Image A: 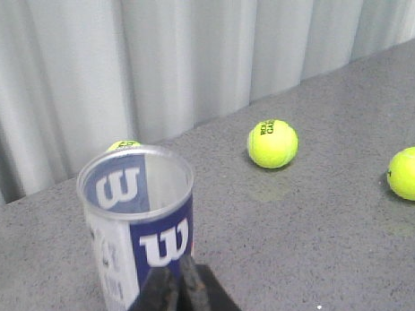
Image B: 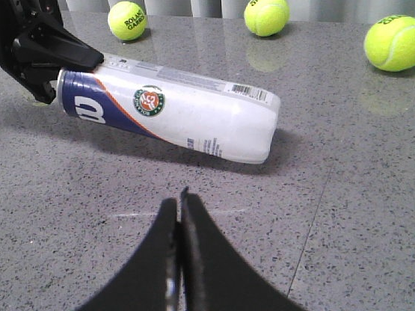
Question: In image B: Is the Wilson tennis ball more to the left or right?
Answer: left

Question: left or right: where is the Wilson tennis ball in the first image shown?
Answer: right

